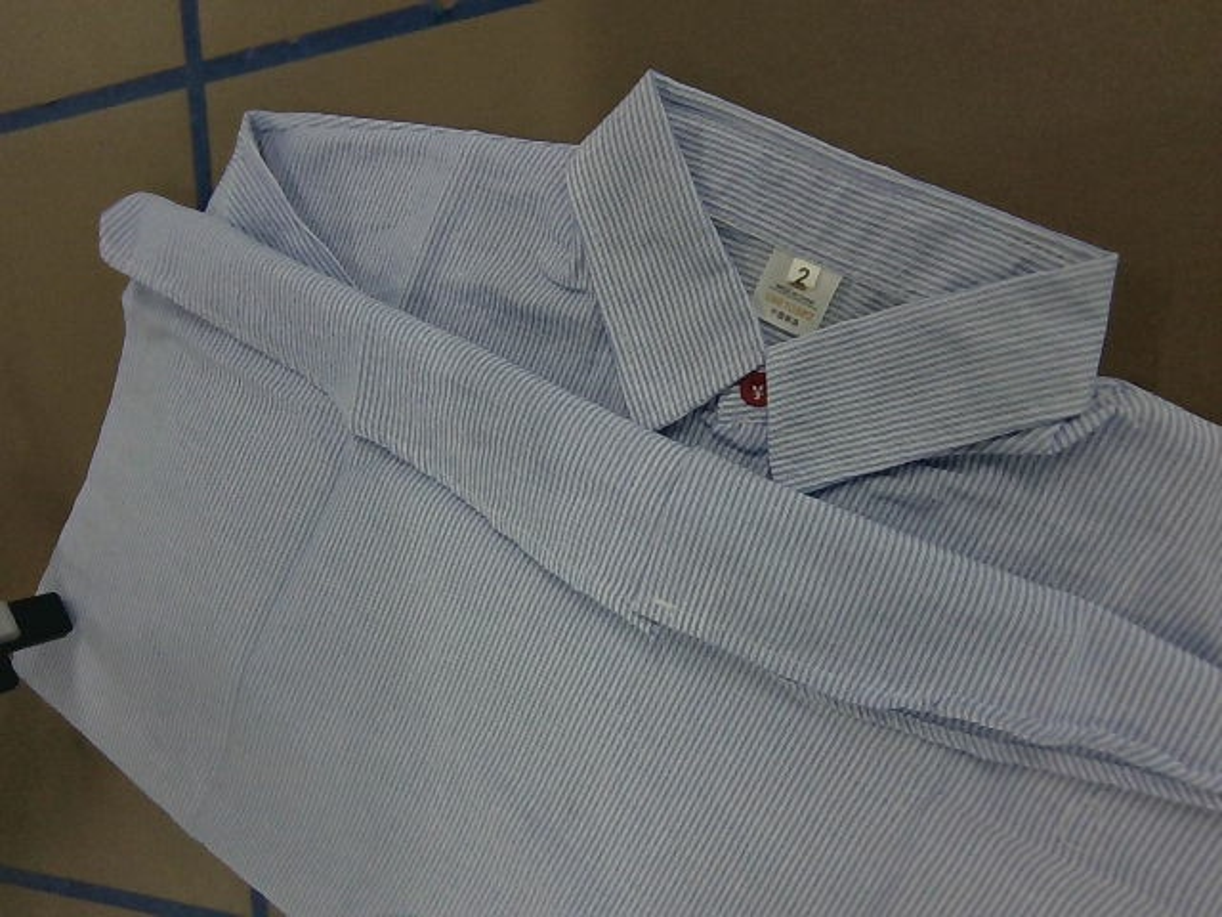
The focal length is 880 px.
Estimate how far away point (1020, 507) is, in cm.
28.1
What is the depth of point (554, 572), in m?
0.324
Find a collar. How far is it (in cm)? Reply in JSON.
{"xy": [982, 352], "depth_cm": 26.9}
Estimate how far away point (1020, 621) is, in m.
0.264
